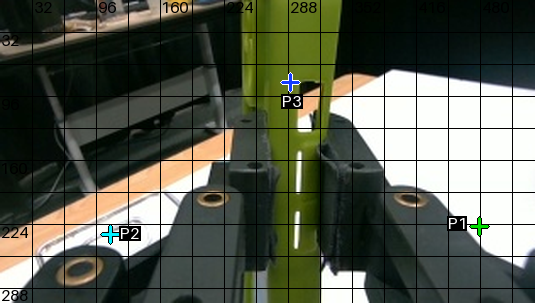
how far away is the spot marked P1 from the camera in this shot 32.0 centimetres.
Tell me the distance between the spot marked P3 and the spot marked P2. 34.0 centimetres.
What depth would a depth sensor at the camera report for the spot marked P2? 37.0 centimetres.
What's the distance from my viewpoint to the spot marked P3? 9.1 centimetres.
